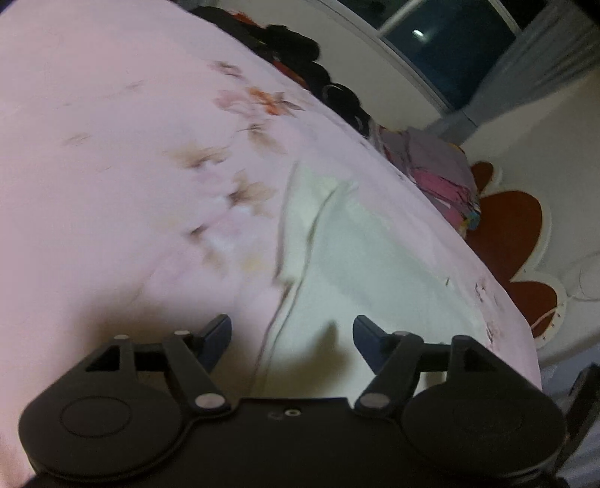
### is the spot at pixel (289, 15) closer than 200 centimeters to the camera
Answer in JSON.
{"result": true}

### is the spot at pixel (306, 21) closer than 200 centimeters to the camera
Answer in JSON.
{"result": true}

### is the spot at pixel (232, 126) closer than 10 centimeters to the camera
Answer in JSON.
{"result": false}

